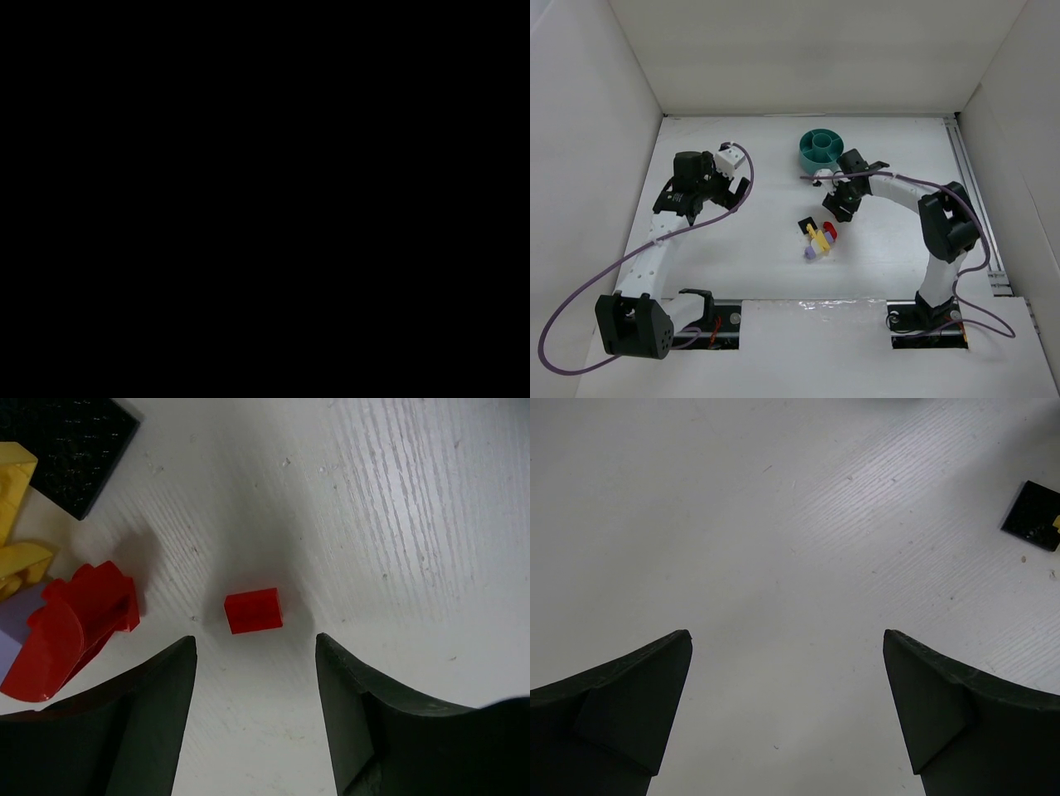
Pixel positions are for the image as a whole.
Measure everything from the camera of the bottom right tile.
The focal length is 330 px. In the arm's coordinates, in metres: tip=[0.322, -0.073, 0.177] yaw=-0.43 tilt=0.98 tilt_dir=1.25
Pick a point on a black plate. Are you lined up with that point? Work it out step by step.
Black plate: pixel (1035, 518)
Going straight down, the gripper lands at: (818, 632)
Gap right in the picture ≈ 0.192 m
Gap up in the picture ≈ 0.100 m
Picture right, in the arm's axes = (cos(yaw), sin(yaw)) = (cos(-0.43), sin(-0.43)) = (0.909, -0.417)
Picture up, in the arm's axes = (-sin(yaw), cos(yaw)) = (0.417, 0.909)
Move = gap right * picture right + gap up * picture up = 0.192 * (0.909, -0.417) + 0.100 * (0.417, 0.909) = (0.216, 0.011) m
Goal = tip + move = (0.322, -0.073) + (0.216, 0.011) = (0.538, -0.062) m
Length of the move = sqrt(0.216^2 + 0.011^2) = 0.216 m
Lined up (within 0.02 m)? 0.216 >= 0.02, so no
